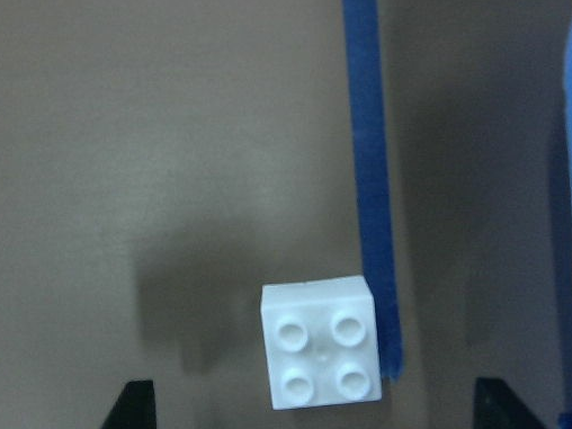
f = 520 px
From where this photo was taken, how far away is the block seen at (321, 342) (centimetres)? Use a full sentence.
The distance from the camera to the block seen at (321, 342) is 15.1 cm.
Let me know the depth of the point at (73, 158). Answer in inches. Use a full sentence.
Along the camera's viewing axis, the point at (73, 158) is 6.4 in out.
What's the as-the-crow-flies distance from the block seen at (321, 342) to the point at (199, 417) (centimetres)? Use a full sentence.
Taking depth into account, the block seen at (321, 342) and the point at (199, 417) are 5.7 cm apart.
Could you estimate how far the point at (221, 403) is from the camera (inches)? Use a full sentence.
The z-distance from the camera to the point at (221, 403) is 7.0 in.
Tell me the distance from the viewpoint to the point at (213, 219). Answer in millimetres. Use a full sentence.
From where the picture was taken, the point at (213, 219) is about 165 mm away.
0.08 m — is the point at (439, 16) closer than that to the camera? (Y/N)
N
